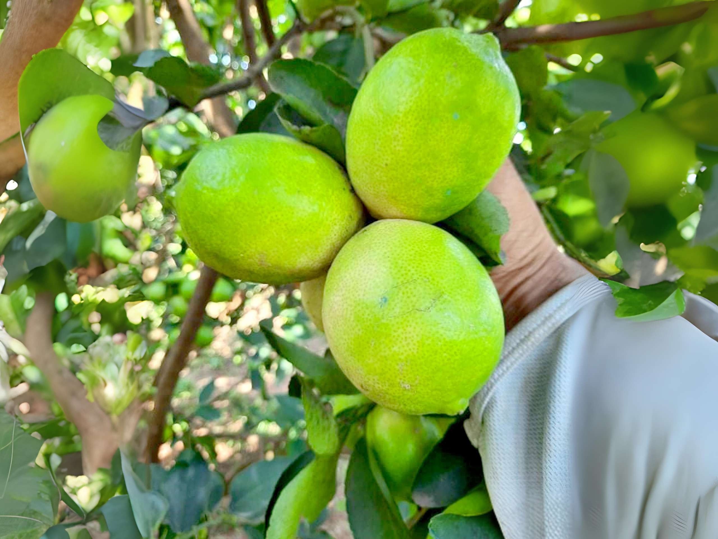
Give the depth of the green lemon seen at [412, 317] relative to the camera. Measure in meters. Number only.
0.24
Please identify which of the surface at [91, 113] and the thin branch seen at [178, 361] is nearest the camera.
surface at [91, 113]
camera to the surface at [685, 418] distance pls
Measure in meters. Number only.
0.27
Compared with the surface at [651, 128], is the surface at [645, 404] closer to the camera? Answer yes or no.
yes
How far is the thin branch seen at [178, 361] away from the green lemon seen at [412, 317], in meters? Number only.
0.35
